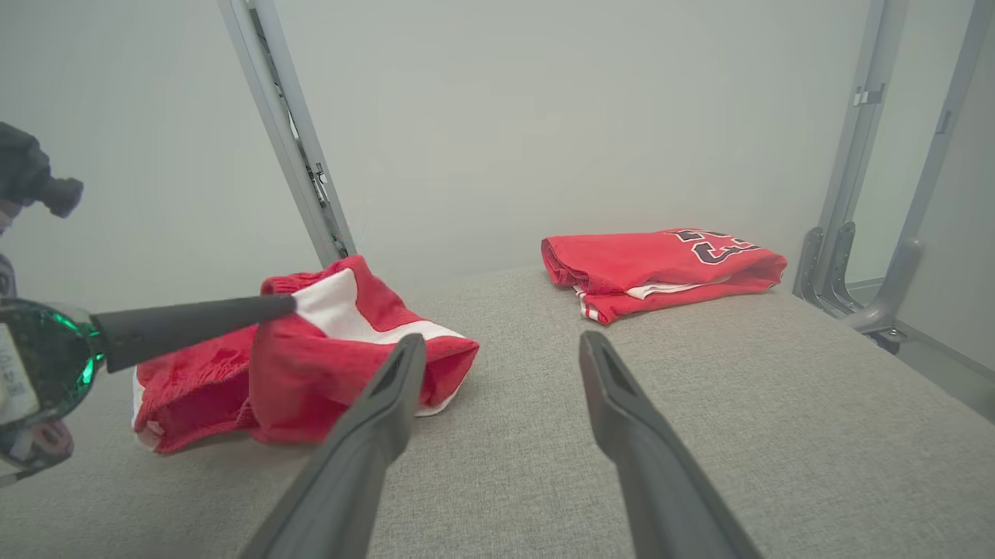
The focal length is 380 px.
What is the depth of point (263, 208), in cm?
68.2
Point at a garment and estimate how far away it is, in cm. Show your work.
Position in the image: (633, 272)
Edges: (552, 282), (784, 267)
Size in the image = √((784 − 552)² + (282 − 267)²) = 232 px
Real size ≈ 22.1 cm
Depth = focal length × real size ÷ size in the image = 380 × 22.1 ÷ 232 = 36.2 cm
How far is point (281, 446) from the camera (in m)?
0.25
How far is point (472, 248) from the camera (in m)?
0.76
